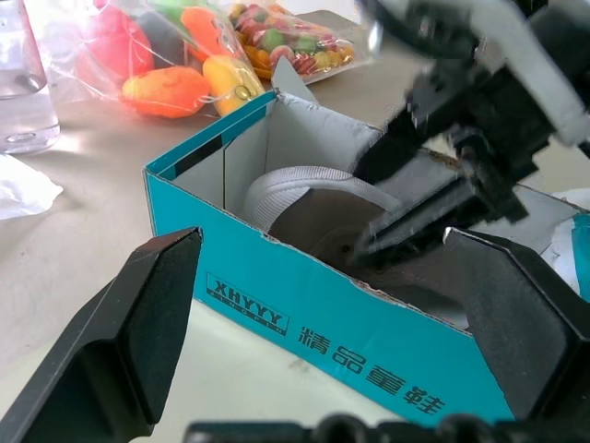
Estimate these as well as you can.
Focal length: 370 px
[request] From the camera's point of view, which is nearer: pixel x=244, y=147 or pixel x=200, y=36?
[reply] Pixel x=244, y=147.
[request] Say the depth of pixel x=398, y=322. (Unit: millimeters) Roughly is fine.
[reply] About 143 mm.
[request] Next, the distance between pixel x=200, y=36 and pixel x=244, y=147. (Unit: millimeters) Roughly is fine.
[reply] About 178 mm.
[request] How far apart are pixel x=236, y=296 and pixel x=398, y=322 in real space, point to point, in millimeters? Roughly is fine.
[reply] About 85 mm.
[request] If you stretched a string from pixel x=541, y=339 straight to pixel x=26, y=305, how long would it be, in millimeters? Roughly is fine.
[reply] About 241 mm.
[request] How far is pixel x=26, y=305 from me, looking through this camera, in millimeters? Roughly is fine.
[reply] About 202 mm.
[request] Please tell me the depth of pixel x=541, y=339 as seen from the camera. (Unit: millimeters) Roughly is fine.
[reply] About 65 mm.
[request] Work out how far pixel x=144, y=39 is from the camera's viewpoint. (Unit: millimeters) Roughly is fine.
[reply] About 310 mm.
